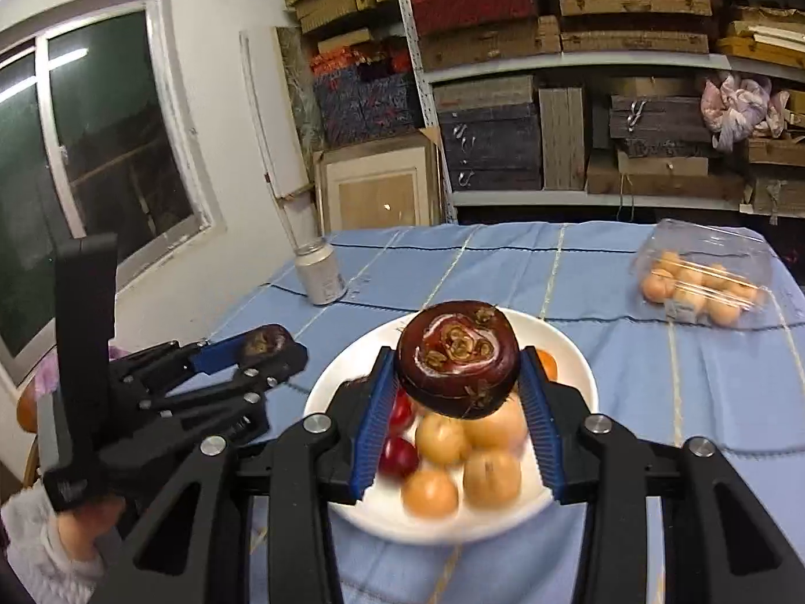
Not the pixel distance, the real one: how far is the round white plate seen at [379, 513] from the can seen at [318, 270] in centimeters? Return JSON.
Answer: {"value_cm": 36.4}
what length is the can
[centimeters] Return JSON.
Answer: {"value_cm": 9.5}
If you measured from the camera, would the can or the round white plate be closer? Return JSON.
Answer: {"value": "round white plate"}
